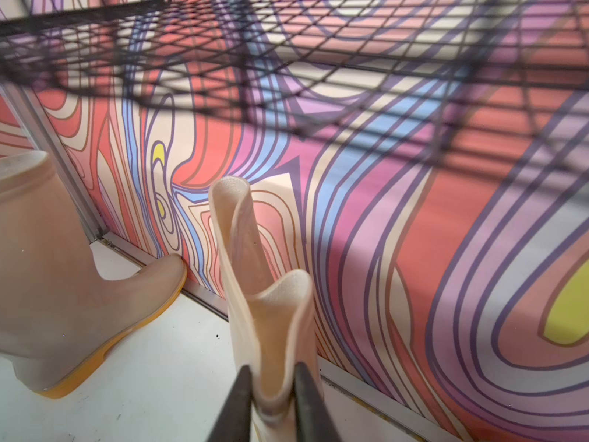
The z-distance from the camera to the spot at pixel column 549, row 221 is 17.8 centimetres.
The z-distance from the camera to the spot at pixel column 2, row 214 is 20.5 centimetres.
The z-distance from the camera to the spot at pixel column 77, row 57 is 31.6 centimetres.
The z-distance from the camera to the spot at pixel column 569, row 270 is 18.8 centimetres.
